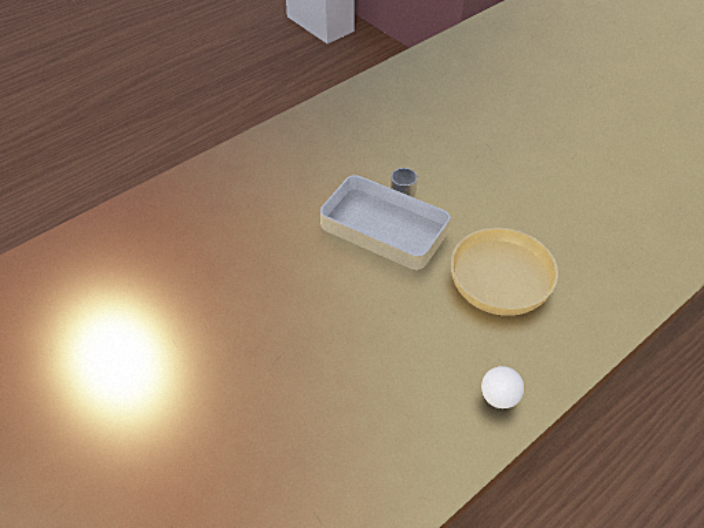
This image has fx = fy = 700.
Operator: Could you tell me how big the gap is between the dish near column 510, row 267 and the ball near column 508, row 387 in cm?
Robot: 8.1 cm.
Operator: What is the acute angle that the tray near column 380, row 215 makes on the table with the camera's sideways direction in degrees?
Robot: 31 deg.
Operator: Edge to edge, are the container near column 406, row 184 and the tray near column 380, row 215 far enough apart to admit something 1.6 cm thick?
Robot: Nope.
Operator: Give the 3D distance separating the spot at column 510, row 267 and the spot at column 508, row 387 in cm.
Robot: 19.3 cm.
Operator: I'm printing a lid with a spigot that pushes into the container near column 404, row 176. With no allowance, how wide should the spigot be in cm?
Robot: 3.1 cm.
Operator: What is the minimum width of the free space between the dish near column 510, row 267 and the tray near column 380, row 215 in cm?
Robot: 2.4 cm.
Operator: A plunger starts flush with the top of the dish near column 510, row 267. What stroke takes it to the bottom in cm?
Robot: 1.7 cm.
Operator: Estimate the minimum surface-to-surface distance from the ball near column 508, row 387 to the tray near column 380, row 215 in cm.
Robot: 16.8 cm.
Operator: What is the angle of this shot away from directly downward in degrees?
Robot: 40 deg.
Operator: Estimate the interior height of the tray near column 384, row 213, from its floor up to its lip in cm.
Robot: 2.3 cm.
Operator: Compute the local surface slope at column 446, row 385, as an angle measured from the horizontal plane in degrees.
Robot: 0 deg.
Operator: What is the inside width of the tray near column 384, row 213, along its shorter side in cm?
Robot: 8.1 cm.
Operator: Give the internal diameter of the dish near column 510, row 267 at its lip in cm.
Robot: 11.9 cm.
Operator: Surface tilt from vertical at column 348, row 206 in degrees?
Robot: 89 deg.
